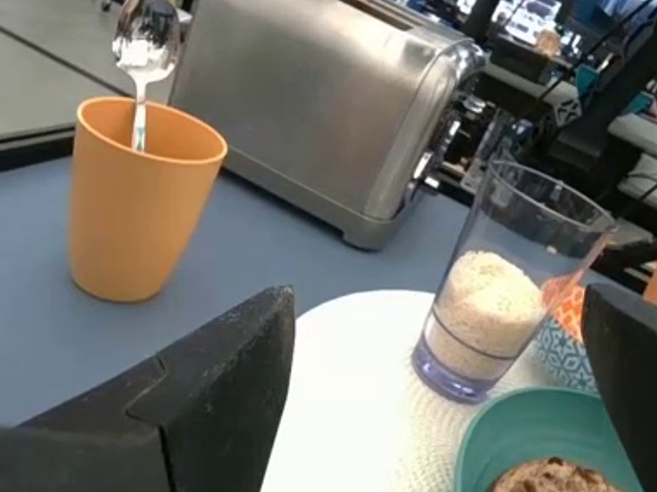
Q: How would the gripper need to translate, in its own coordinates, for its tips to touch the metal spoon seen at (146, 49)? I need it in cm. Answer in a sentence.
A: From the current fingertip position, the metal spoon seen at (146, 49) is reached by moving 15.4 cm left, 3.7 cm up and 25.0 cm forward.
